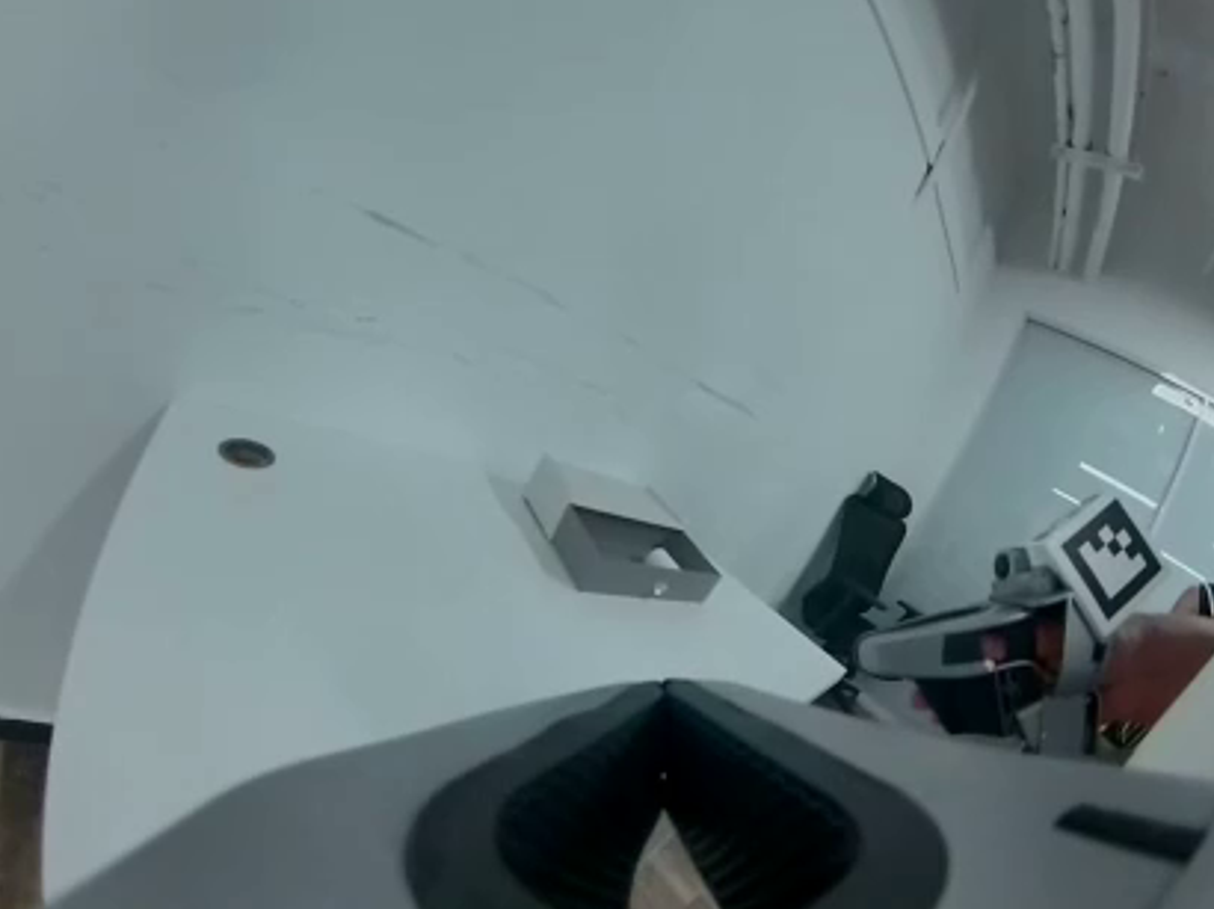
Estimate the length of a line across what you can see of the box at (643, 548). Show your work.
True size ≈ 28.7 cm
Endpoints: (532, 513), (718, 573)
Size in pixels = √((718 − 532)² + (573 − 513)²) = 195 px
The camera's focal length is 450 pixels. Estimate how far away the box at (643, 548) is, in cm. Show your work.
Distance from the camera = focal length × true size / size in pixels = 450 × 28.7 / 195 = 66.2 cm
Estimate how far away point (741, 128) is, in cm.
66.1
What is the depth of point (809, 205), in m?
0.85
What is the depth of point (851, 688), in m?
1.88
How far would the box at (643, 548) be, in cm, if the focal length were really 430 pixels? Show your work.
Distance from the camera = focal length × true size / size in pixels = 430 × 28.7 / 195 = 63.3 cm
